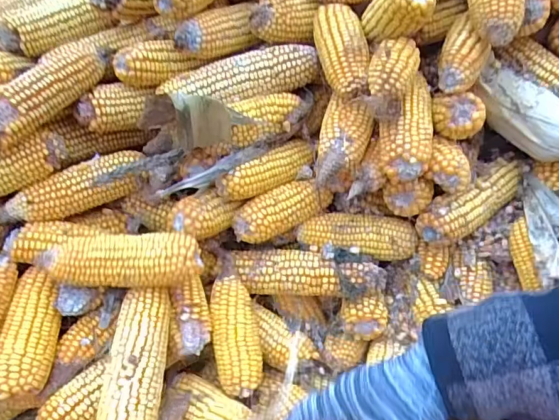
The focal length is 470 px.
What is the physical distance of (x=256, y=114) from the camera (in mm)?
511

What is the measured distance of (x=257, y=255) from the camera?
22.18 inches

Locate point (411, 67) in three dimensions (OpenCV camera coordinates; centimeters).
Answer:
(13.2, -14.2, 46.8)

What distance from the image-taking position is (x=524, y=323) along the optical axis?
0.285 metres

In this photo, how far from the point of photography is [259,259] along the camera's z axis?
1.837 ft

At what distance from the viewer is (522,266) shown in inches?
20.08

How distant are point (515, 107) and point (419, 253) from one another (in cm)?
19.1

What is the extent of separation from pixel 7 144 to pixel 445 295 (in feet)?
1.601

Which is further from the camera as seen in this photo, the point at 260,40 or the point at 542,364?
the point at 260,40

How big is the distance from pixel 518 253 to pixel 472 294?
2.65 inches

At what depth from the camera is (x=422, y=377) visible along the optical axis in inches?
11.61

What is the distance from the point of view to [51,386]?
46.5cm

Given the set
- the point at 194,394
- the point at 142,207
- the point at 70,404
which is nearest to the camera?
the point at 70,404

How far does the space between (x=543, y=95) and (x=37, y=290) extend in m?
0.582

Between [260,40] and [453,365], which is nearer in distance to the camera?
[453,365]

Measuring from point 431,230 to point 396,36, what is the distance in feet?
0.692

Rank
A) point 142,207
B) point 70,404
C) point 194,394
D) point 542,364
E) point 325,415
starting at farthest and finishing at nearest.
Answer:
point 142,207 > point 194,394 > point 70,404 > point 325,415 > point 542,364

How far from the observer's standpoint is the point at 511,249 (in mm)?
533

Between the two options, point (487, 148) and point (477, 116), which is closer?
point (477, 116)

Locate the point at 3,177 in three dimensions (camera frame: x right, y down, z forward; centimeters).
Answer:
(-27.8, -3.3, 47.1)

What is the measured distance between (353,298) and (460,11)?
35.8 centimetres

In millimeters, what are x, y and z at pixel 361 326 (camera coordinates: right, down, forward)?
(95, 136, 544)

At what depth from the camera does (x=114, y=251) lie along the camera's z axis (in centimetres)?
45.6
